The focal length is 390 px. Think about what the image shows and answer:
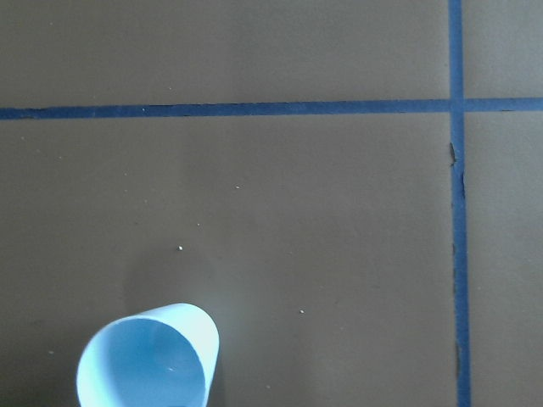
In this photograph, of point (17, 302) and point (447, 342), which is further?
point (17, 302)

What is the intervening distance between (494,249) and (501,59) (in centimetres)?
14.5

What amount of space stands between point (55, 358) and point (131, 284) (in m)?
0.09

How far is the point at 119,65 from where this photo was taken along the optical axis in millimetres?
317

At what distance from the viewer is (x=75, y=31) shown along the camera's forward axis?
1.053 ft

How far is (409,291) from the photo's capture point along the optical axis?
0.30m

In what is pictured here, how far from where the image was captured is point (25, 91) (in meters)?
0.32

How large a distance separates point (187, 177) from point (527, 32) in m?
0.28

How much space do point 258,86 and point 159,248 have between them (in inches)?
5.90

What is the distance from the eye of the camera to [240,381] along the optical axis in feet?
0.99

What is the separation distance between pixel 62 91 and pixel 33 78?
0.03 meters

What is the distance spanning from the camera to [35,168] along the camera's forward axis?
0.32 meters

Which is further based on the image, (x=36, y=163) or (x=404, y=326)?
(x=36, y=163)

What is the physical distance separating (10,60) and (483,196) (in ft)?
1.29

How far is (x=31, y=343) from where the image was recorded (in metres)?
0.31

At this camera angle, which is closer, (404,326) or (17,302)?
(404,326)

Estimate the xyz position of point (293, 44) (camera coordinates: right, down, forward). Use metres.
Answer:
(0.016, -0.124, 0.309)

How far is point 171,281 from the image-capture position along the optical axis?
1.014ft

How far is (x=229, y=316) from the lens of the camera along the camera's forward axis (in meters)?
0.30

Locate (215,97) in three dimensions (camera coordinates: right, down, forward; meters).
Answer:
(-0.046, -0.084, 0.311)

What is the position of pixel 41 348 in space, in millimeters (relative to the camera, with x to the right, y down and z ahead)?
(-185, 118, 313)
